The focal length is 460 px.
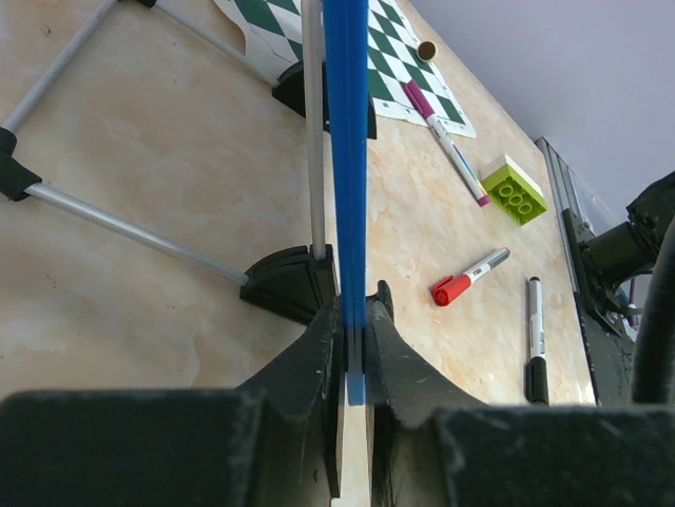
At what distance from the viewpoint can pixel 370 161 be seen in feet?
1.080

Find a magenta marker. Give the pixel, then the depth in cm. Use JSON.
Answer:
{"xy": [447, 143], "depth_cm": 43.4}

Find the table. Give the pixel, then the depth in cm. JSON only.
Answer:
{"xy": [109, 106], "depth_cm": 19.8}

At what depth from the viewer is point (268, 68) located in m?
0.299

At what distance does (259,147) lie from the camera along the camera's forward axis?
0.826 feet

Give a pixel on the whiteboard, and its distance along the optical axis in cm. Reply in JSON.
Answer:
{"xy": [345, 158], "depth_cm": 7.8}

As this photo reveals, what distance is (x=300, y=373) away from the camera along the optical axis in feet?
0.283

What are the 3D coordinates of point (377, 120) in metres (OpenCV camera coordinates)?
(0.032, -0.106, 0.365)

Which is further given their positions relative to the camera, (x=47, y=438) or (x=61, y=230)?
(x=61, y=230)

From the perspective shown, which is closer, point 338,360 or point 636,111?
point 338,360

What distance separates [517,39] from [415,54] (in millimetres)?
262

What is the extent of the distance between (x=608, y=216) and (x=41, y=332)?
2.911ft

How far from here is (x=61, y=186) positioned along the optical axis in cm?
16.6

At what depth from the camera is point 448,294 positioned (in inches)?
11.39

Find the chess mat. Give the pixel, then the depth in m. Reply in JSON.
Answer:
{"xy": [393, 63], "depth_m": 0.463}

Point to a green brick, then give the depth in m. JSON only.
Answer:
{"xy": [515, 189], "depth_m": 0.450}

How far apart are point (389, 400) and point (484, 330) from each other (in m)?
0.263

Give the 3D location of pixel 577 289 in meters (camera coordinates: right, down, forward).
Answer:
(0.264, 0.040, 0.490)

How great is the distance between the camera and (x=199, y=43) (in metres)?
0.264

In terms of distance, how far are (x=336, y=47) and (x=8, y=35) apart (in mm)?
185

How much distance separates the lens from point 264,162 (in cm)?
24.8

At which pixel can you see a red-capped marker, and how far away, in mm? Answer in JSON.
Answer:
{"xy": [470, 277], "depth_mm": 320}
